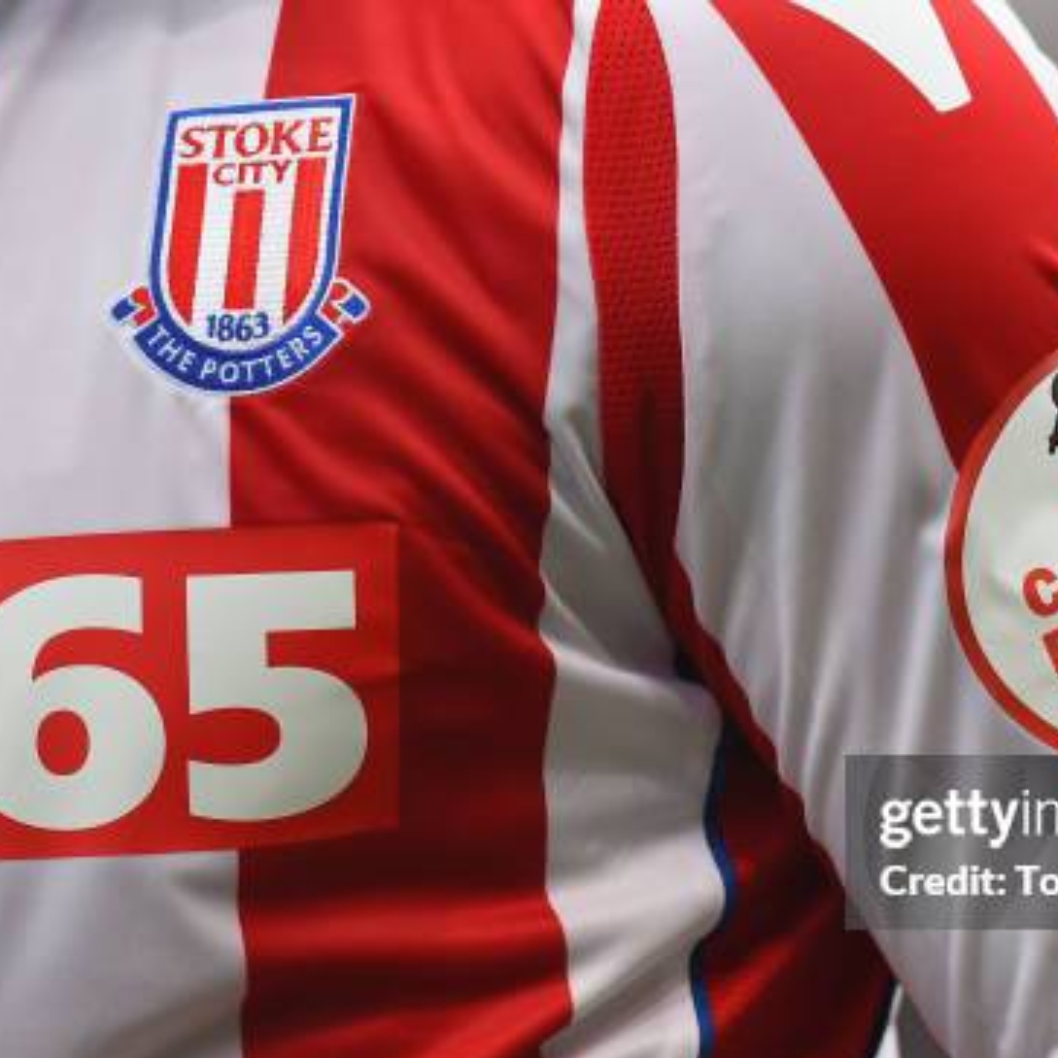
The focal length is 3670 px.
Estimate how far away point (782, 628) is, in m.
0.92
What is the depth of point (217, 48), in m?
0.95
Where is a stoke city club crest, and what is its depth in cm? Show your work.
Position in the image: (246, 246)
Edge pixels: (211, 392), (281, 100)
Size in pixels = √((281 − 211)² + (392 − 100)²) = 300 px
Physical size ≈ 7.6 cm
Depth = focal length × physical size / size in pixels = 3670 × 7.6 / 300 = 93.0 cm
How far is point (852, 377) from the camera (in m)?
0.90
